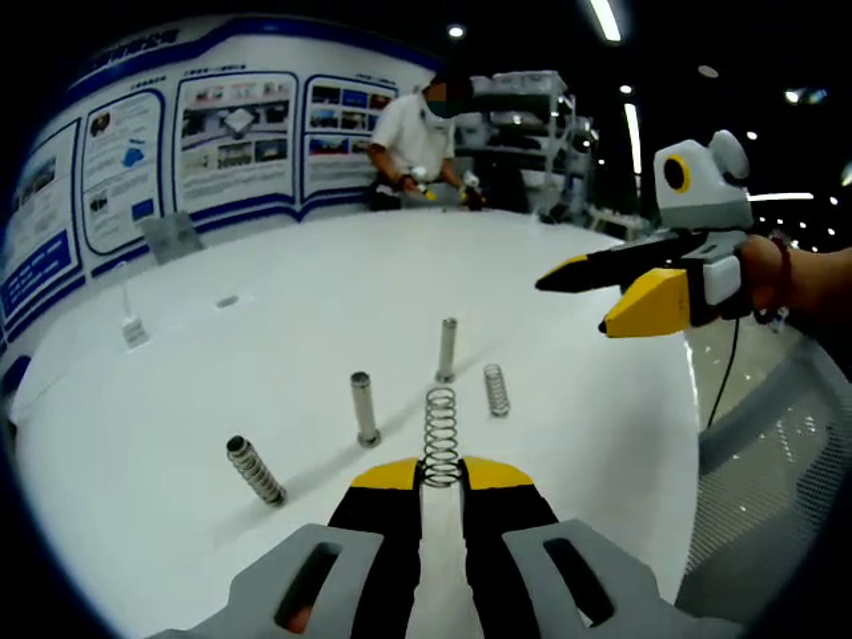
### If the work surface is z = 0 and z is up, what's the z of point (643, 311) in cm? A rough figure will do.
Its height is 13cm.

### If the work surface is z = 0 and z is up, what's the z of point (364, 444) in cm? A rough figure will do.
It's 0cm up.

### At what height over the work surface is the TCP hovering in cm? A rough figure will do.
The drop is 6cm.

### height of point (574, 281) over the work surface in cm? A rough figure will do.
It's 11cm up.

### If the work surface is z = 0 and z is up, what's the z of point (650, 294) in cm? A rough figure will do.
Its height is 13cm.

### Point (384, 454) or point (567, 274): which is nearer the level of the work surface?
It's point (384, 454).

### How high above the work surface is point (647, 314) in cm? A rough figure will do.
Its height is 13cm.

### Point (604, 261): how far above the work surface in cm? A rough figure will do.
It's 13cm up.

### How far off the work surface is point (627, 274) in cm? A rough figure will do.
It's 12cm up.

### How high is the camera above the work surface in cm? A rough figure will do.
The camera is at 16cm.

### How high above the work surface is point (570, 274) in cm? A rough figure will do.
It's 11cm up.

